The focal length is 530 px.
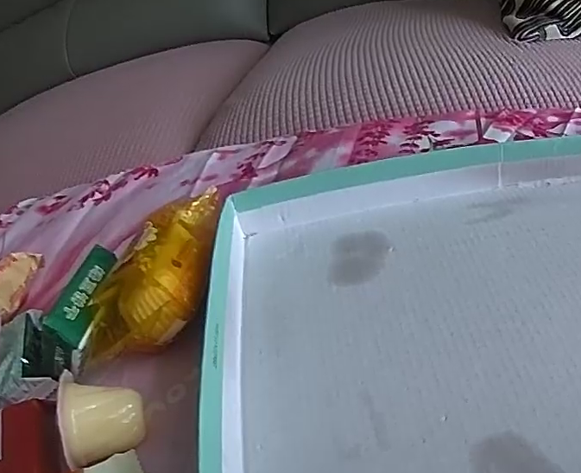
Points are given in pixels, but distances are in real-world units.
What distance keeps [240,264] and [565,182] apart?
0.207 meters

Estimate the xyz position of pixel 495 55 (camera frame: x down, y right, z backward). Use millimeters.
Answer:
(-199, 197, -508)

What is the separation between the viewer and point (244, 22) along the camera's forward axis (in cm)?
98.6

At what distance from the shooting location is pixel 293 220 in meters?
0.326

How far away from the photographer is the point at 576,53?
19.29 inches

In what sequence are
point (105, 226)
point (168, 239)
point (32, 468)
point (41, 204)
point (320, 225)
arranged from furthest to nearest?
point (41, 204) > point (105, 226) > point (320, 225) > point (168, 239) > point (32, 468)

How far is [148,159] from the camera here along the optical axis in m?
0.572

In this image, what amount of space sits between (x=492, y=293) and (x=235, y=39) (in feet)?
2.923

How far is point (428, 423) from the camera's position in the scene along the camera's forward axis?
0.189 metres

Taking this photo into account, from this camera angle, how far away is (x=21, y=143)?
29.92 inches

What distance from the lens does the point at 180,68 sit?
82.8 cm

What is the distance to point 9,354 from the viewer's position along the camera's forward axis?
0.890 ft

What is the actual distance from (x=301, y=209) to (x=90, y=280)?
0.130 m

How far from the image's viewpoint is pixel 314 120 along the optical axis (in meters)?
0.486

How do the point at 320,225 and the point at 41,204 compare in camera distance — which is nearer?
the point at 320,225

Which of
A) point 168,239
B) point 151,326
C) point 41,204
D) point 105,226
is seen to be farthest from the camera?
point 41,204

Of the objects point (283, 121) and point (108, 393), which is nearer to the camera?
point (108, 393)

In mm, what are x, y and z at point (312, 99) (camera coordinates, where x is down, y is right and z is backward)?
(-138, 15, -525)

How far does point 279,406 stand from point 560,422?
0.116 meters

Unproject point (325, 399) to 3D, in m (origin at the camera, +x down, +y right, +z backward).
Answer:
(0.067, 0.014, -0.213)

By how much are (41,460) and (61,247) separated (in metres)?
0.217

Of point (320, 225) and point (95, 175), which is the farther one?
point (95, 175)

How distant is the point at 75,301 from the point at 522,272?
0.761ft
